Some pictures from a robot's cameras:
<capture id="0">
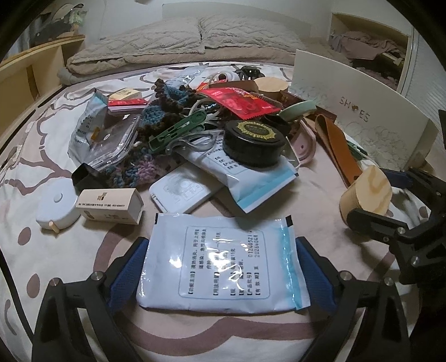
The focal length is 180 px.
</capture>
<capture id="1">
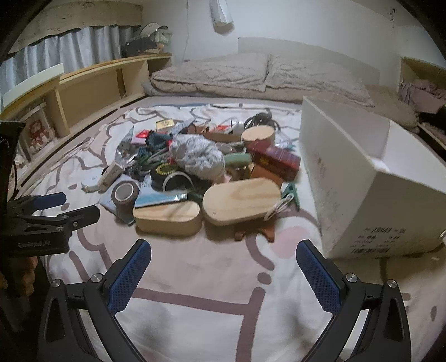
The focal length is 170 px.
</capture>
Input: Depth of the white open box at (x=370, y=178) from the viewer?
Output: 92 millimetres
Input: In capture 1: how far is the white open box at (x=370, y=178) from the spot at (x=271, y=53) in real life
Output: 1269 millimetres
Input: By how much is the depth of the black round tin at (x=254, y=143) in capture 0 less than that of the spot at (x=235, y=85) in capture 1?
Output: 678 millimetres
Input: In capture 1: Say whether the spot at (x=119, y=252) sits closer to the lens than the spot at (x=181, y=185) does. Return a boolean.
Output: true
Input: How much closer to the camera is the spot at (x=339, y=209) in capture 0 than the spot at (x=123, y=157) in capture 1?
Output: 187 millimetres
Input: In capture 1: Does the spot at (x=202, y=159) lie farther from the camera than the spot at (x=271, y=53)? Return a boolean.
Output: false
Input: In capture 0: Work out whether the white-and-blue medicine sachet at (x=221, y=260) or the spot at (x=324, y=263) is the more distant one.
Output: the white-and-blue medicine sachet at (x=221, y=260)
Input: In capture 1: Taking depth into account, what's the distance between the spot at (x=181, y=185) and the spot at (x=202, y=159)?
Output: 48 millimetres
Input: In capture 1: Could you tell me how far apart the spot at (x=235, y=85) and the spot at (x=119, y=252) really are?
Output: 911 millimetres
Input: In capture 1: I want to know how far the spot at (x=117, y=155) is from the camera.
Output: 323 millimetres
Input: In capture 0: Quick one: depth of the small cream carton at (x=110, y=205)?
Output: 100 millimetres
